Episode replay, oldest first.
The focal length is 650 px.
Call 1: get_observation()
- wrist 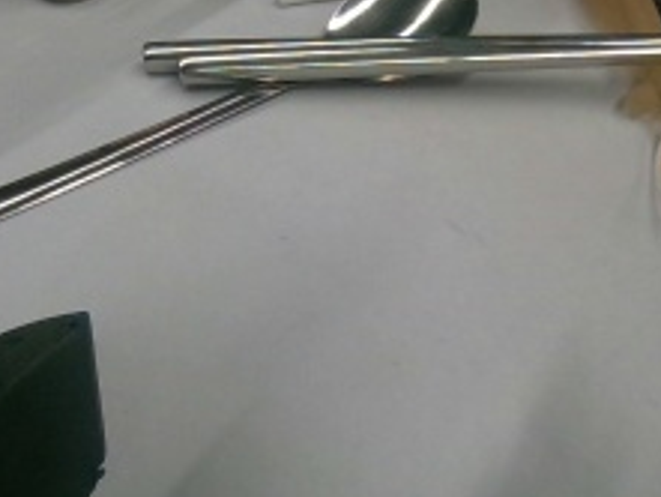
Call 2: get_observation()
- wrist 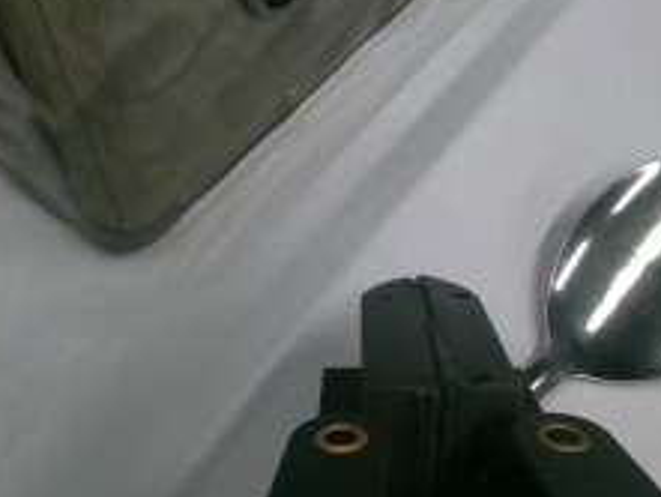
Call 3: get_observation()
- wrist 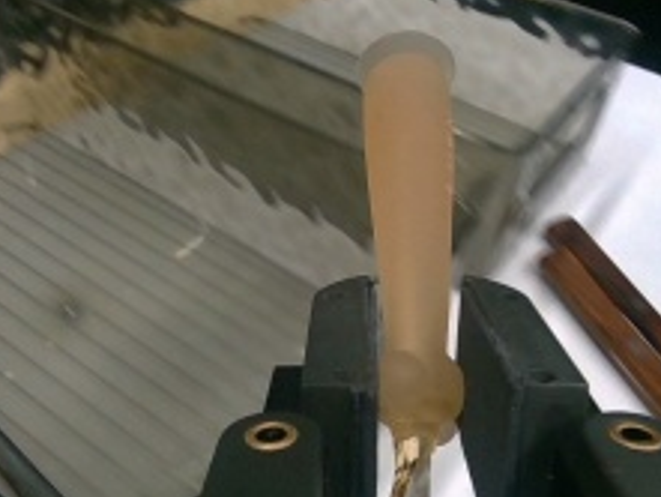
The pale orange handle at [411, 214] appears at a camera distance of 0.098 m.
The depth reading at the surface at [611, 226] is 0.332 m.
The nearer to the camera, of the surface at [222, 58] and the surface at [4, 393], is the surface at [4, 393].
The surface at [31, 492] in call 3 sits 0.208 m from the camera.
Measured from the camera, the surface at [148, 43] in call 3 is 0.320 m away.
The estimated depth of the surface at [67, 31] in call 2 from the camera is 0.082 m.
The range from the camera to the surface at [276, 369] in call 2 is 0.112 m.
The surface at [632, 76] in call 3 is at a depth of 0.453 m.
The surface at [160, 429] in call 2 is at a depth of 0.105 m.
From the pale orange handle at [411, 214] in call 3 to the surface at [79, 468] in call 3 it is 0.170 m.
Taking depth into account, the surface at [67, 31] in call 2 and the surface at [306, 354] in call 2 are 0.062 m apart.
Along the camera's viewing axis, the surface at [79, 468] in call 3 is 0.215 m out.
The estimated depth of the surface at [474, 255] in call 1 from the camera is 0.157 m.
